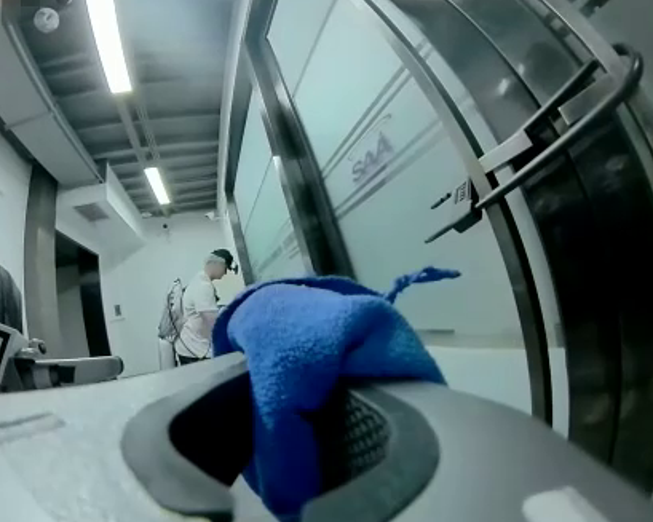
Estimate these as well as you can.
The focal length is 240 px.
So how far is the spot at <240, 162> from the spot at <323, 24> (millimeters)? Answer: around 1857 millimeters
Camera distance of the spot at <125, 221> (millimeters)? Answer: around 2991 millimeters
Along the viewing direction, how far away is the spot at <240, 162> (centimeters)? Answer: around 226.1 centimeters
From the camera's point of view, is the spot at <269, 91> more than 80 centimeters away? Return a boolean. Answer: true
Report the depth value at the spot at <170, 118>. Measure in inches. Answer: around 87.4 inches
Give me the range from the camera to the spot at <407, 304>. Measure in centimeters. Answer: around 69.8 centimeters
